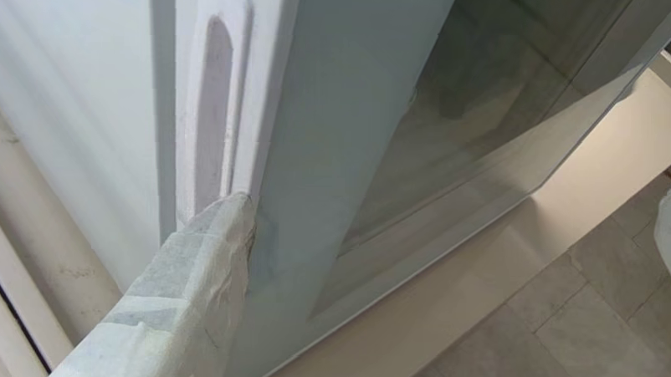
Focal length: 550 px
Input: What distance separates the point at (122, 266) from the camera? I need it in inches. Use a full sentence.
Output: Relative to the camera, the point at (122, 266) sits at a depth of 14.2 in.
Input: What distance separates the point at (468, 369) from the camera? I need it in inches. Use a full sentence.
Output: Relative to the camera, the point at (468, 369) sits at a depth of 56.1 in.
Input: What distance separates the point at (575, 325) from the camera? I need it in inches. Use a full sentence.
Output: Relative to the camera, the point at (575, 325) sits at a depth of 63.2 in.
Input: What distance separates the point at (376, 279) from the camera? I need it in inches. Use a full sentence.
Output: Relative to the camera, the point at (376, 279) sits at a depth of 15.0 in.
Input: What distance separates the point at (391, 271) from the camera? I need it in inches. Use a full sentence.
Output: Relative to the camera, the point at (391, 271) sits at a depth of 15.4 in.
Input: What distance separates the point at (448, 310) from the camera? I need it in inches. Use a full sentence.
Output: Relative to the camera, the point at (448, 310) sits at a depth of 18.2 in.
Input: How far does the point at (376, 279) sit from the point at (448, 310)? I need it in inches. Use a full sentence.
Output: The straight-line distance between the point at (448, 310) and the point at (376, 279) is 4.6 in.
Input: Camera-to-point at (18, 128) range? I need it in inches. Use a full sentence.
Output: The distance between the lens and the point at (18, 128) is 17.5 in.
